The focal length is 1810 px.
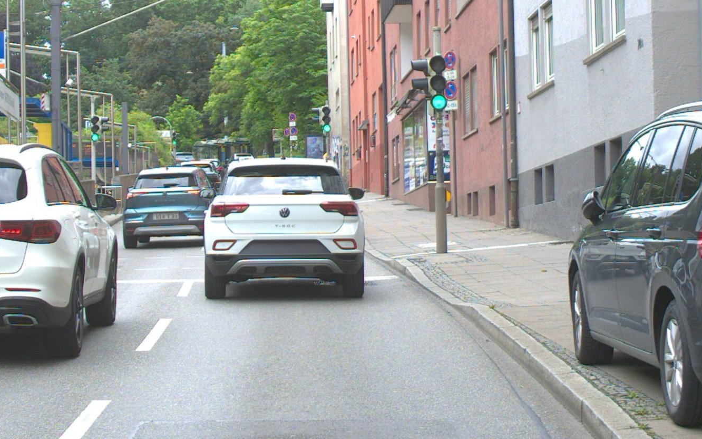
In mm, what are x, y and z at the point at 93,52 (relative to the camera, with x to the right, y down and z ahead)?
(-6927, -4457, 48345)

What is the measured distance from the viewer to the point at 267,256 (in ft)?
61.6

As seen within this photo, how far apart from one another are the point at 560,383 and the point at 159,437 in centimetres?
307

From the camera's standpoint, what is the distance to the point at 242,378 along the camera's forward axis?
41.9ft

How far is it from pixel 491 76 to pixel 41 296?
26087mm

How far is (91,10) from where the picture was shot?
42.8m

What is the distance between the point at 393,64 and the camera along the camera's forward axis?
62.6 metres

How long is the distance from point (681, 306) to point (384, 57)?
56.7m

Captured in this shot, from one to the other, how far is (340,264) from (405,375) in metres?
5.76

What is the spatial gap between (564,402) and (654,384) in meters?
0.62

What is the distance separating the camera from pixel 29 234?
12.5 metres

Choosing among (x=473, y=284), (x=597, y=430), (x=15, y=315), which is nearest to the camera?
(x=597, y=430)

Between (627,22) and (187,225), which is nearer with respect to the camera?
(627,22)

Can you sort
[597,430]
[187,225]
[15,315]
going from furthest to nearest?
[187,225]
[15,315]
[597,430]

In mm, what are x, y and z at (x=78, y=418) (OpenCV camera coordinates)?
(-1652, 1195, 10943)

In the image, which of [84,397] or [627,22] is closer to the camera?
[84,397]

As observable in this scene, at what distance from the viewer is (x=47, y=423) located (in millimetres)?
10652

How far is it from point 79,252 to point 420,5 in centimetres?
3796

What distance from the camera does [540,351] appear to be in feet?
44.1

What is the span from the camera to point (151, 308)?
1888 cm

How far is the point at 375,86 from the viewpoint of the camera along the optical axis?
7116 centimetres

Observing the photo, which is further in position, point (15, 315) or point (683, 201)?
point (15, 315)

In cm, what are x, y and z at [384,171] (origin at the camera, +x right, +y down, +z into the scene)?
(123, -176, 6626)
